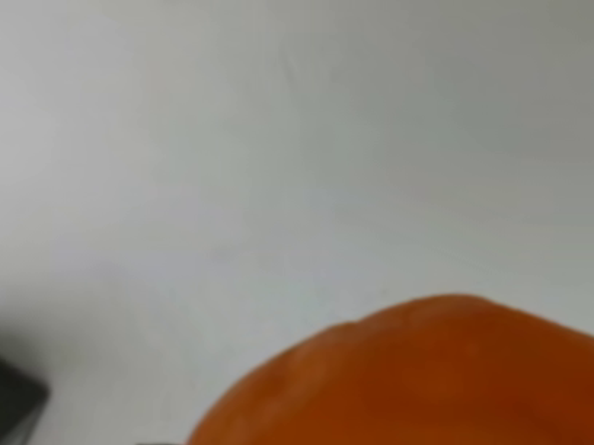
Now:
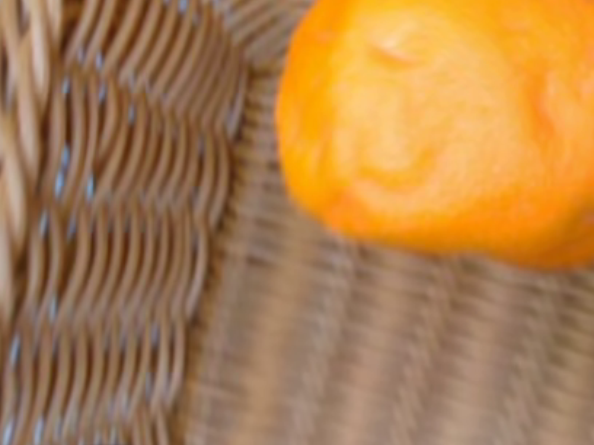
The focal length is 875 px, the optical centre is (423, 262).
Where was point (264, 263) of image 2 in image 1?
out of view
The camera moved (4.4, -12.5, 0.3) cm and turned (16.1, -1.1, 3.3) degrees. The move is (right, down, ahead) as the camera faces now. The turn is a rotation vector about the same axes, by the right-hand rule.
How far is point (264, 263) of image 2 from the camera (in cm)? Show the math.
Match in image 1: out of view, so can't triangulate
Depth by eye ≈ 23.9 cm
